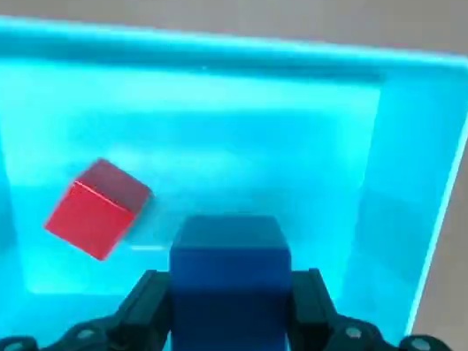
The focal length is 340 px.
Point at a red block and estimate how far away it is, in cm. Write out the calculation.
Position in the image: (105, 199)
Opposite edges: (74, 245), (123, 171)
Apparent span = √((123 - 74)² + (245 - 171)²) = 89 px
Actual span ≈ 6.6 cm
Depth = focal length · actual span / apparent span = 340 · 6.6 / 89 = 25.2 cm
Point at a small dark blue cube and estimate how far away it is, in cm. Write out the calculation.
Position in the image: (229, 261)
Opposite edges: (172, 288), (290, 288)
Apparent span = 290 - 172 = 118 px
Actual span ≈ 4.2 cm
Depth = focal length · actual span / apparent span = 340 · 4.2 / 118 = 12.1 cm
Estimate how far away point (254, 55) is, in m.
0.20
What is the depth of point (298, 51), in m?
0.17
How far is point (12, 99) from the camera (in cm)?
25.8
